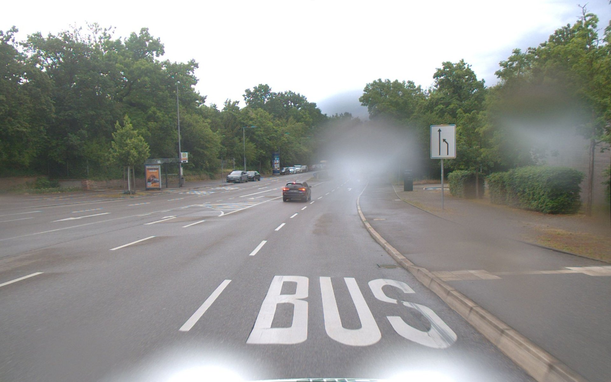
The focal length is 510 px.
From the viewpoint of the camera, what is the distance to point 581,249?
35.3 feet

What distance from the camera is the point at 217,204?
33.6 meters

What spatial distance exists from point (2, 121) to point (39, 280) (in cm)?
3535

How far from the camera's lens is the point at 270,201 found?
37900mm

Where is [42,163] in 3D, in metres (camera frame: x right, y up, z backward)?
(-24.17, 2.10, -46.28)

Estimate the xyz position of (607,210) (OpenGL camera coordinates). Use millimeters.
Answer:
(9194, -675, -15914)

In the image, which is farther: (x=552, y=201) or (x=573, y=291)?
(x=552, y=201)

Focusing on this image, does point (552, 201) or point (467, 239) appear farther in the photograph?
point (552, 201)

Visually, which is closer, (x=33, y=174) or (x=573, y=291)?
(x=573, y=291)

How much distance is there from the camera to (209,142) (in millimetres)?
72952

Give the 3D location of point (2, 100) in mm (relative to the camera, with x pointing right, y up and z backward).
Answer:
(-21811, 5926, -36350)

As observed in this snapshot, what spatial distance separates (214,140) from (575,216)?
58239mm

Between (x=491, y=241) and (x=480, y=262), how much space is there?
4.15 meters

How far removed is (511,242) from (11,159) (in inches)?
1560

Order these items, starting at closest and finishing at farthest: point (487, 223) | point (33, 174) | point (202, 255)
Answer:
point (202, 255) → point (487, 223) → point (33, 174)

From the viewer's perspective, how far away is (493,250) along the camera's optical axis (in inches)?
458

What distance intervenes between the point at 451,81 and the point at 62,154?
1923 inches

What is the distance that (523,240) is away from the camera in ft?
41.8

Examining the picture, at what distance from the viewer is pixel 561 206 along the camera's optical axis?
2019 cm

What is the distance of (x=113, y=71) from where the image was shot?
5081cm

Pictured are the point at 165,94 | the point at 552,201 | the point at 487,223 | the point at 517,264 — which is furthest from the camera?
the point at 165,94

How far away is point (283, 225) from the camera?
65.1 ft

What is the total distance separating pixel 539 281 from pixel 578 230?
811 cm
